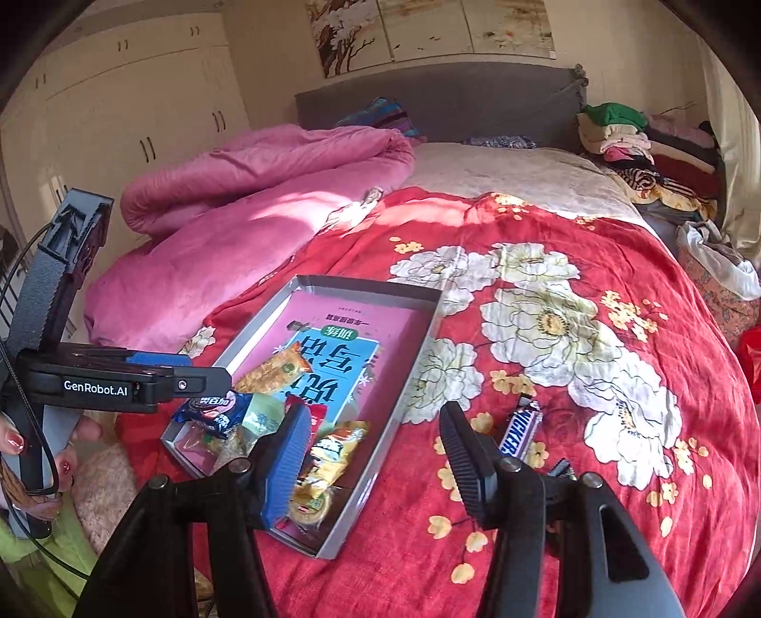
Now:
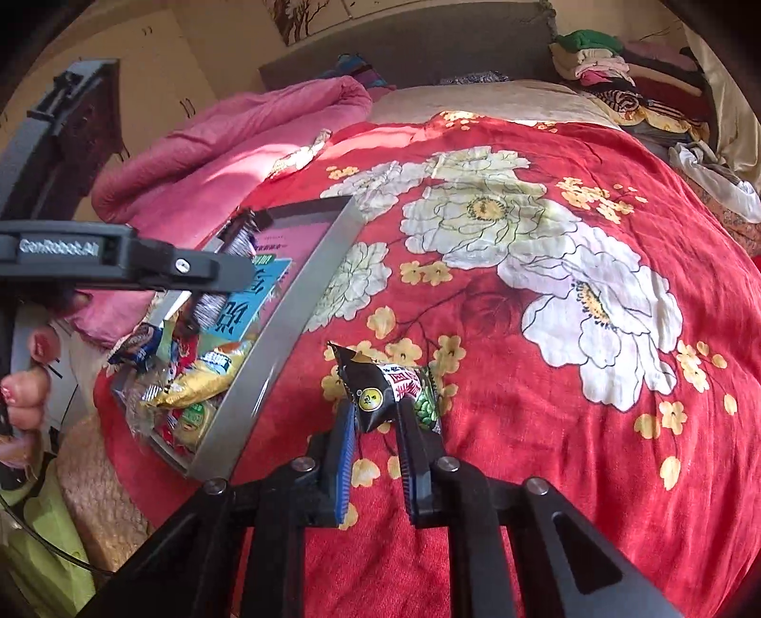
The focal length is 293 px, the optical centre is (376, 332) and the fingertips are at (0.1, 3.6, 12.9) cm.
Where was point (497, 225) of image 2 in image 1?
[562, 342]
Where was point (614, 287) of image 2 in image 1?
[642, 404]
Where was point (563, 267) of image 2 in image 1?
[612, 389]
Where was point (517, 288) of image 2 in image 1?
[582, 407]
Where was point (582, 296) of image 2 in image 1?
[621, 413]
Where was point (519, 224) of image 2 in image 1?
[578, 344]
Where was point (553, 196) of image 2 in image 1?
[602, 317]
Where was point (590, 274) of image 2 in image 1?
[628, 394]
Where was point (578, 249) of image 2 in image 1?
[621, 374]
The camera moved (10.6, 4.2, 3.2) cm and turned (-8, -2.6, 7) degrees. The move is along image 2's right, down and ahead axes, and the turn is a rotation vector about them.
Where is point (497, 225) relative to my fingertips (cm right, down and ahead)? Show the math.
Same point in image 1: (562, 342)
Lens distortion: too large to triangulate
Depth by eye: about 22.6 cm
Right of the camera: about 10.4 cm
Down from the camera: about -9.3 cm
Offset = (right, down, depth) - fingertips = (10.4, -9.3, 22.6) - (0.1, 3.6, 12.9) = (10.3, -12.9, 9.7) cm
Between the fingers? no
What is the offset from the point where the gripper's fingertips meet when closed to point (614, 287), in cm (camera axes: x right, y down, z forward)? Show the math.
Same point in image 1: (642, 404)
Lens distortion: too large to triangulate
Depth by eye: about 14.6 cm
Right of the camera: about 15.9 cm
Down from the camera: about -3.0 cm
Offset = (right, down, depth) - fingertips = (15.9, -3.0, 14.6) - (0.1, 3.6, 12.9) = (15.8, -6.6, 1.7) cm
Between the fingers? no
